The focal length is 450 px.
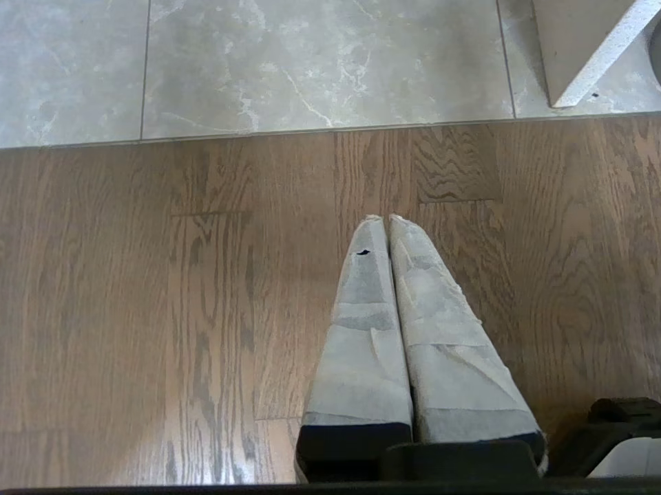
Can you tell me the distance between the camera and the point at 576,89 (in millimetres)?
664

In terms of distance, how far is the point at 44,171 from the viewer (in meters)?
0.733

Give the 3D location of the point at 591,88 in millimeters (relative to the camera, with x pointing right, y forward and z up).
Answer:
(429, 722, 262)

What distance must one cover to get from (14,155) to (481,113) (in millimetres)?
761

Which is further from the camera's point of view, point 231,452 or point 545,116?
point 545,116

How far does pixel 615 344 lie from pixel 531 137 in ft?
1.117

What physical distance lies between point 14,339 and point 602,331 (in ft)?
2.843

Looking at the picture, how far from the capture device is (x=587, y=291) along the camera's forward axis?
64.9cm

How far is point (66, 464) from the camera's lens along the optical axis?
0.632m

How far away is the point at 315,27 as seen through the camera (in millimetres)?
777

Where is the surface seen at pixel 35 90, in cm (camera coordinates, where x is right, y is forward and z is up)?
(-49.5, 77.1, 26.4)

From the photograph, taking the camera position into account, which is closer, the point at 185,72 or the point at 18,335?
the point at 18,335

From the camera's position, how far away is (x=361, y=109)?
735 millimetres

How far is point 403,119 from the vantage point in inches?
28.61

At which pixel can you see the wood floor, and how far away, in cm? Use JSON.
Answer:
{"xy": [113, 310], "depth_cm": 67.5}

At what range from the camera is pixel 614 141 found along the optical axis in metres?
0.699

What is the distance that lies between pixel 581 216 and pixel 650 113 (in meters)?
0.217

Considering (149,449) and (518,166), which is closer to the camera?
(149,449)
